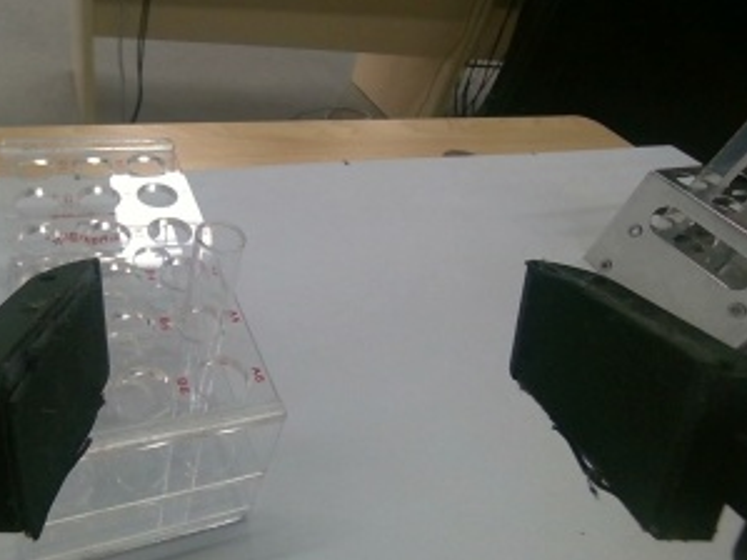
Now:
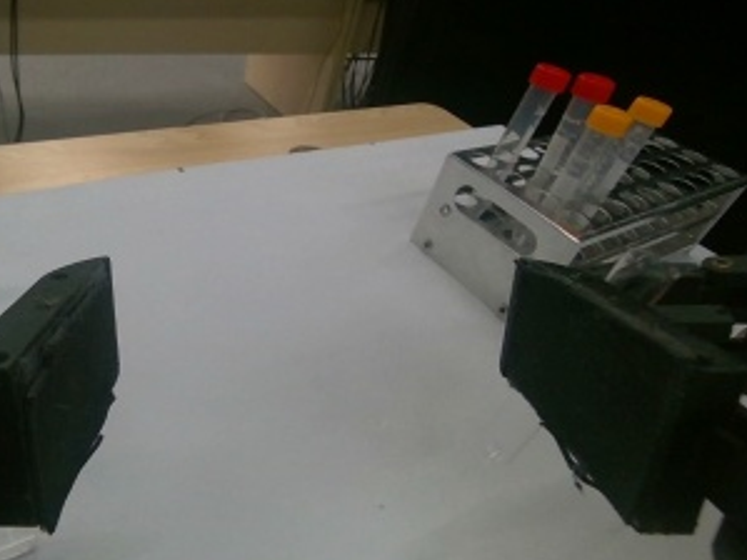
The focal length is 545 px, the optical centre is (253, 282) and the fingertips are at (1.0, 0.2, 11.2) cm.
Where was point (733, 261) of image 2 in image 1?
out of view
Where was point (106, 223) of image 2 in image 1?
[278, 209]
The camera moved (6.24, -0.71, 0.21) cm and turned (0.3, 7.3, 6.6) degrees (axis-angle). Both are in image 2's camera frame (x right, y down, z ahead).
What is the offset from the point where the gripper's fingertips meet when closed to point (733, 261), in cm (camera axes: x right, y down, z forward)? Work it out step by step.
In image 1: out of view, so can't triangulate
Depth: about 17.1 cm
Right of the camera = (x - centre x) * depth / focal length = (733 - 253) * 17.1 / 545 = 15.1 cm
Down from the camera = (y - centre y) * depth / focal length = (261 - 282) * 17.1 / 545 = -0.7 cm
Offset = (right, down, depth) - fingertips = (15.1, -0.7, 17.1) - (1.0, 0.2, 11.2) = (14.1, -0.9, 5.9) cm
Between the fingers? no
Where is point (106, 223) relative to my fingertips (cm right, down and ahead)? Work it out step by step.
In image 1: (278, 209)
Lens distortion: small
Corrected for the turn = (278, 209) rotated by (-0.3, -7.3, -6.6) degrees = (200, 213)
Disparity in x = 200 - 106 = 94 px
Pixels from centre = 200 - 253 = -53 px
Depth = (focal length * move right - pixels from centre * move ahead) / disparity = (545 * 6.24 - (-53) * 0.21) / 94 = (3400.8 - (-11.13)) / 94 = 3411.93 / 94 = 36.3 cm
Right of the camera = (x - centre x) * depth / focal length = (106 - 253) * 36.3 / 545 = -9.8 cm
Down from the camera = (y - centre y) * depth / focal length = (223 - 282) * 36.3 / 545 = -3.9 cm
Offset = (right, down, depth) - fingertips = (-9.8, -3.9, 36.3) - (1.0, 0.2, 11.2) = (-10.8, -4.1, 25.1) cm
Between the fingers? no
